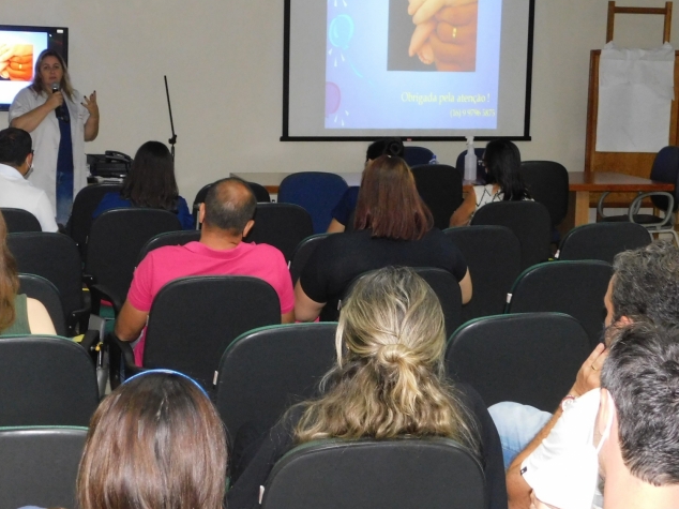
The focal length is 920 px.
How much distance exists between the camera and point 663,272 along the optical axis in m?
2.29

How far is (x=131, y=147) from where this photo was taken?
7514 mm

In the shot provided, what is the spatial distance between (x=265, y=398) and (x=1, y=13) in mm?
5600

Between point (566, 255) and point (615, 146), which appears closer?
point (566, 255)

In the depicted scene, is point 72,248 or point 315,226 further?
point 315,226

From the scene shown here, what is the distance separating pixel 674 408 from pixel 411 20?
23.3 feet

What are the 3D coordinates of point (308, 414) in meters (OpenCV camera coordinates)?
(-0.06, 0.31, 1.82)

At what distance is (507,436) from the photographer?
237 cm

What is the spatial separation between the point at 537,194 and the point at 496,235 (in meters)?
2.71

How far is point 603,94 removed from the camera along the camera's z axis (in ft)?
27.0

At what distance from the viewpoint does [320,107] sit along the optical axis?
7839 millimetres

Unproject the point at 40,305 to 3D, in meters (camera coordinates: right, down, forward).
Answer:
(-0.84, 0.14, 2.55)

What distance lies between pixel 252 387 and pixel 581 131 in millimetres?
6697

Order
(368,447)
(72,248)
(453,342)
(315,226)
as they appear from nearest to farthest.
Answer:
(368,447)
(453,342)
(72,248)
(315,226)

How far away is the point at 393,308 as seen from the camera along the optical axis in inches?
73.8

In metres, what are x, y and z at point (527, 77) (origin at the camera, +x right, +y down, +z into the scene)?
(1.68, -1.58, 8.23)

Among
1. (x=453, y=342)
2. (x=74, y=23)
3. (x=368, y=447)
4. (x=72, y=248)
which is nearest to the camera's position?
(x=368, y=447)

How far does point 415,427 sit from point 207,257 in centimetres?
160

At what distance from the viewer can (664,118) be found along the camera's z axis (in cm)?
834

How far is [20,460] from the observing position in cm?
164

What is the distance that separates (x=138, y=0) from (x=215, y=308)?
198 inches

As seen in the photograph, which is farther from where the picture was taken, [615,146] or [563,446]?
[615,146]

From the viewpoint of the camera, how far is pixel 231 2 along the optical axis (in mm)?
7475
